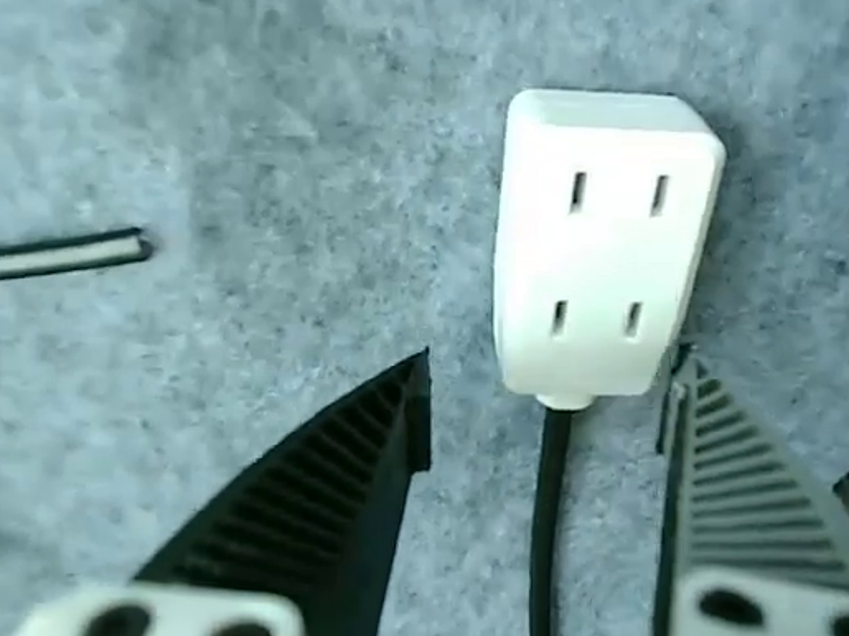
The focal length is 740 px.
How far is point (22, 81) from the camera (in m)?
0.111
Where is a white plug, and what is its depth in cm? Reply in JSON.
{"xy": [610, 175], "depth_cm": 10.6}
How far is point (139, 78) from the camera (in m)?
0.112
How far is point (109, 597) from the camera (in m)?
0.075
